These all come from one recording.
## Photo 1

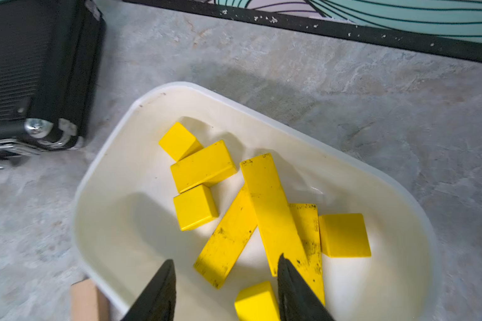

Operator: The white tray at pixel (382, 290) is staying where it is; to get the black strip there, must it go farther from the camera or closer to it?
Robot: closer
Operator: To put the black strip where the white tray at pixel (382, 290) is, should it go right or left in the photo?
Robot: left
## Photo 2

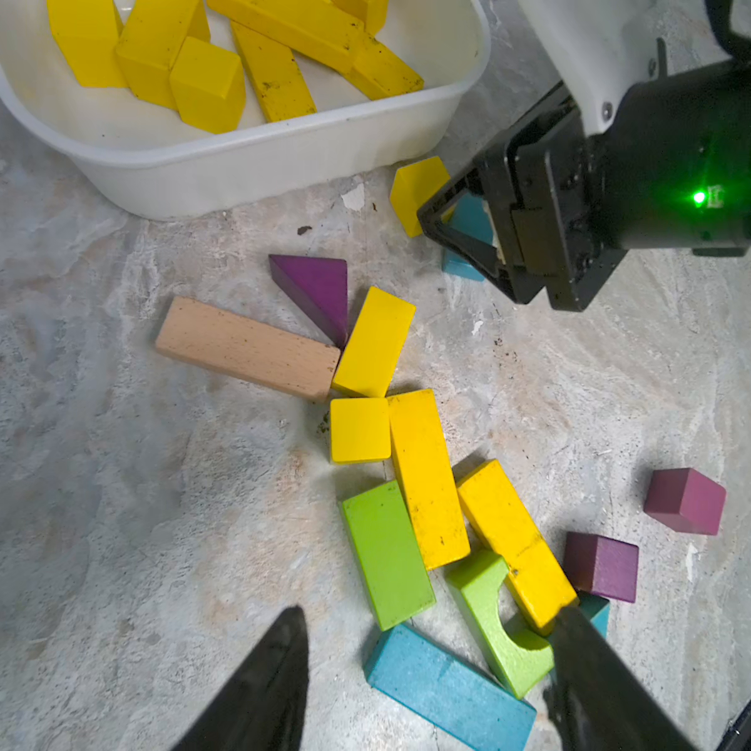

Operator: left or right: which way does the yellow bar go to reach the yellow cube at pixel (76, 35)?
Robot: left
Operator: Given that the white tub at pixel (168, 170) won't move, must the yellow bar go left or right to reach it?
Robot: left
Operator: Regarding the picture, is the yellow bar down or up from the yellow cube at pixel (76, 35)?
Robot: down
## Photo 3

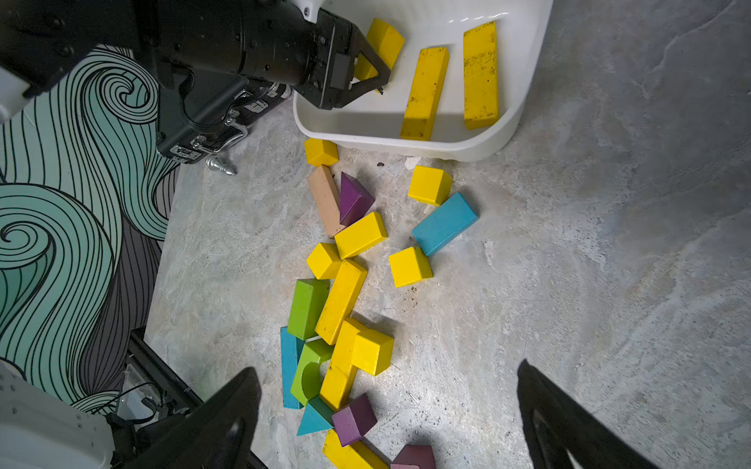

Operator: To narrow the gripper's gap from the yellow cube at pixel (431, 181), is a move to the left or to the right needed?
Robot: right
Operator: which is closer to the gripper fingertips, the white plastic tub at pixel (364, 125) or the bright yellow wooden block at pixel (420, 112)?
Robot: bright yellow wooden block
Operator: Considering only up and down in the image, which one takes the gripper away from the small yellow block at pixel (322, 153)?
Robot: down
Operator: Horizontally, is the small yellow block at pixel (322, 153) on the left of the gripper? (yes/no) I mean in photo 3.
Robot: Yes.
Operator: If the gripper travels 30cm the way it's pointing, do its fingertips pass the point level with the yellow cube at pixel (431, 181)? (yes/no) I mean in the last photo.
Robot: Yes.
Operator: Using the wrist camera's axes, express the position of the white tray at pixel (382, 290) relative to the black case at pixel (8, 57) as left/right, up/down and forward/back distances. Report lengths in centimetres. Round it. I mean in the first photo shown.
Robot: 37 right, then 20 down, then 11 back
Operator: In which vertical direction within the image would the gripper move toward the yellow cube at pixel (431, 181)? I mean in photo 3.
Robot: up
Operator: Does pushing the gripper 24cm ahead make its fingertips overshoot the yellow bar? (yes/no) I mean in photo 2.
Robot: Yes.
